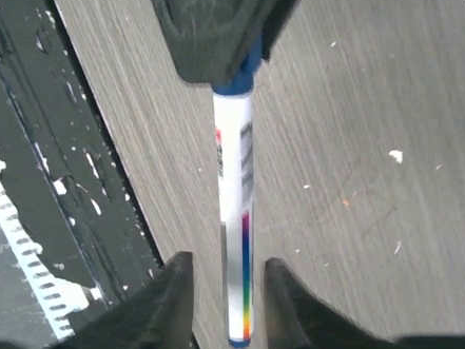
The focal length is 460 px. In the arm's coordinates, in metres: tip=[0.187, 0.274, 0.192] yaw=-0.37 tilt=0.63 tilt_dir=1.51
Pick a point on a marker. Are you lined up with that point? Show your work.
Marker: at (234, 93)
Where the gripper would land if lowered vertically: (227, 264)
Offset right in the image: about 0.008 m
Offset up in the image: about 0.055 m
Image right, in the arm's axes = (cos(yaw), sin(yaw)) = (cos(-0.37), sin(-0.37)) = (0.932, -0.362)
Image up, in the arm's axes = (-sin(yaw), cos(yaw)) = (0.362, 0.932)
Move = offset right * image right + offset up * image up = 0.008 * (0.932, -0.362) + 0.055 * (0.362, 0.932) = (0.027, 0.048) m
Goal = tip + move = (0.187, 0.274) + (0.027, 0.048) = (0.214, 0.322) m
Distance to move = sqrt(0.027^2 + 0.048^2) = 0.055 m
Lined up (within 0.02 m)? 0.055 >= 0.02, so no
